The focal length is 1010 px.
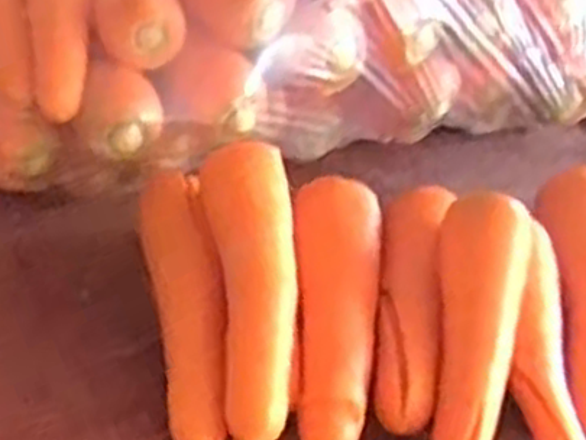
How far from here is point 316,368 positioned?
2.006 feet

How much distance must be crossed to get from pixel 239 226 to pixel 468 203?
0.16 metres

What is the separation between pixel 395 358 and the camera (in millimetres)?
625

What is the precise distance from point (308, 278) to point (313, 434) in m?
0.11

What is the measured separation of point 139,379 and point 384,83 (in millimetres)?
288

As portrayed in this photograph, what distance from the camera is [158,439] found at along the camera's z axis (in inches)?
22.92

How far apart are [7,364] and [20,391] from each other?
0.078ft

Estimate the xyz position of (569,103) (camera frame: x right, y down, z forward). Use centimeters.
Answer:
(21.0, -8.9, 81.7)

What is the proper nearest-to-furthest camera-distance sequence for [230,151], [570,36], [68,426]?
[68,426], [230,151], [570,36]

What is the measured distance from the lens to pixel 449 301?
2.145 ft

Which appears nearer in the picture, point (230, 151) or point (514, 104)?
point (230, 151)

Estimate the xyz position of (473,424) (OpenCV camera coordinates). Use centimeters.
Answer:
(10.4, 11.9, 60.0)

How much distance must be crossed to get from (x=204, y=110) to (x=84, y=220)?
12.0 cm

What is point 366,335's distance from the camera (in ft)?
2.07

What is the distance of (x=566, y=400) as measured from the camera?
0.63m

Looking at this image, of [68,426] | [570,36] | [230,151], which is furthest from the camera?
[570,36]

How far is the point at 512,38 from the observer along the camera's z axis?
2.555 feet

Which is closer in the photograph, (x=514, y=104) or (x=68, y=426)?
(x=68, y=426)

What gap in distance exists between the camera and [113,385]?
1.989 ft

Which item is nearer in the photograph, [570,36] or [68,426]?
[68,426]

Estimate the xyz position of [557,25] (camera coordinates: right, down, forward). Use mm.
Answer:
(195, -145, 793)

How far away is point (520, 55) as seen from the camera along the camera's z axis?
78.7 centimetres

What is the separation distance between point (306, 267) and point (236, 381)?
0.11m
